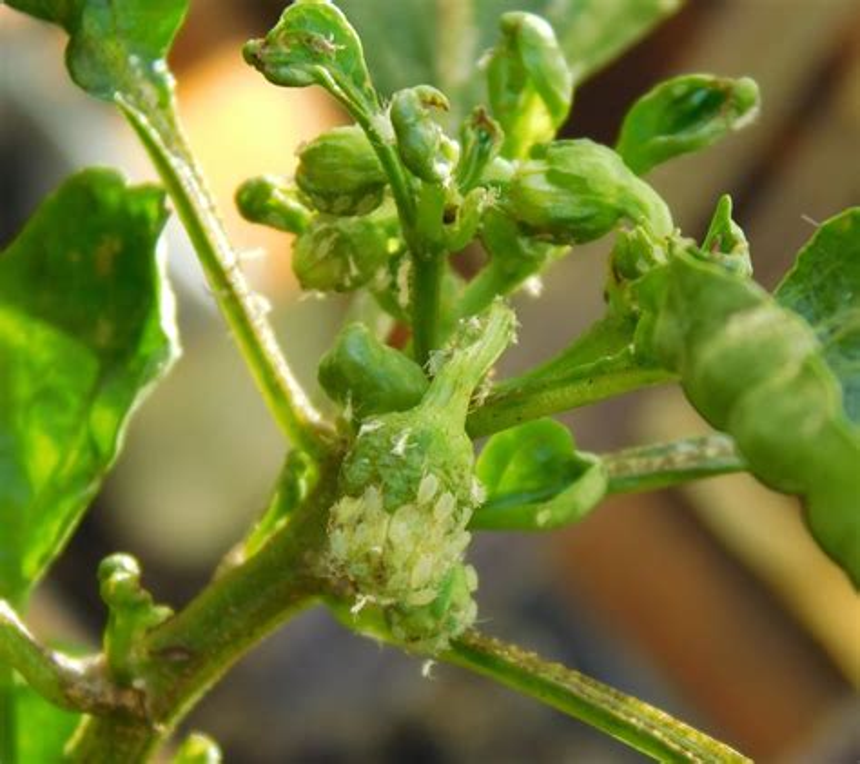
1. Need to know how long the plant stem located at (225, 274) is before moving on. In centimetres, please. No need to be exact. Tell me briefly.
Physically, the plant stem located at (225, 274) is about 2 cm in length.
